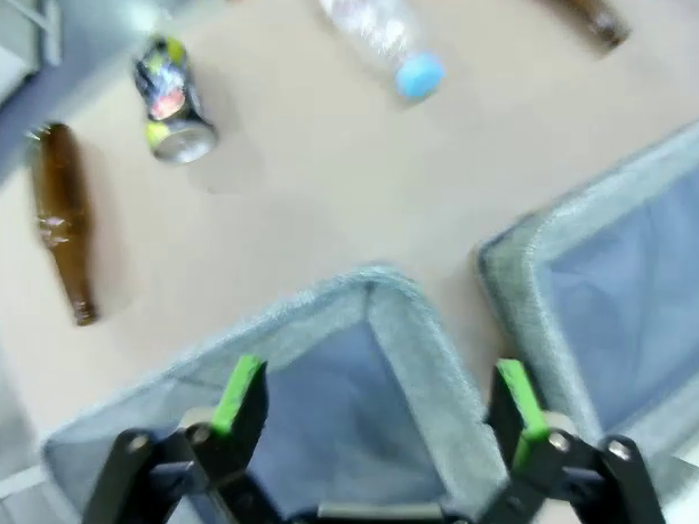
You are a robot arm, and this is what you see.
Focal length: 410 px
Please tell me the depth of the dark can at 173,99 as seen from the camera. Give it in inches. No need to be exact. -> 11 in
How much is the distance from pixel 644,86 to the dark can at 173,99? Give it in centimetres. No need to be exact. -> 40 cm
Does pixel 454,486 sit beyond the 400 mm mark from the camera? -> No
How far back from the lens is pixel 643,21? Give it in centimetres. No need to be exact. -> 28 cm
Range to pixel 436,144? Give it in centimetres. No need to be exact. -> 30 cm
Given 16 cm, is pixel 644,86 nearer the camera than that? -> No
